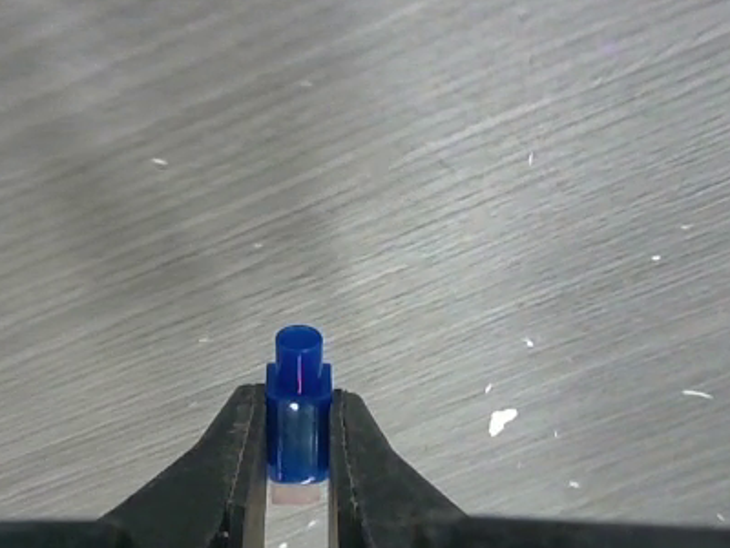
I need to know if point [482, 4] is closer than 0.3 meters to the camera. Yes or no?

Yes.

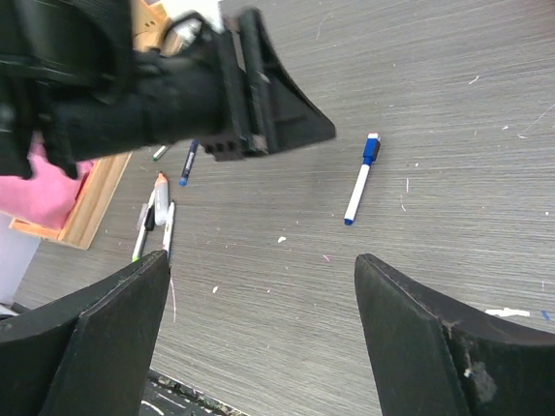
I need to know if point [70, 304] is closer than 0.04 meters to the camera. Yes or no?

No.

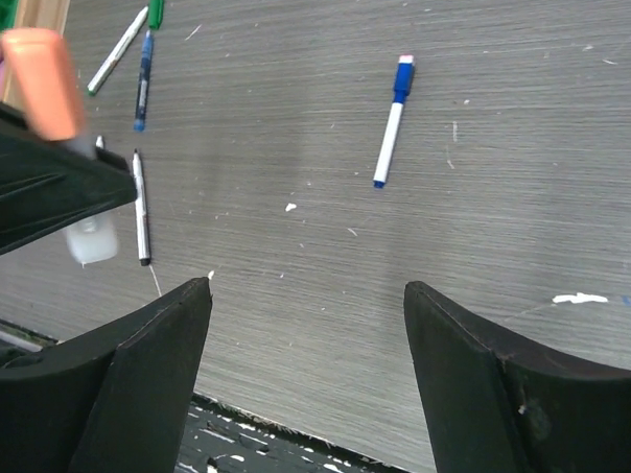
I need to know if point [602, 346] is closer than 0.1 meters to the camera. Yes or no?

No.

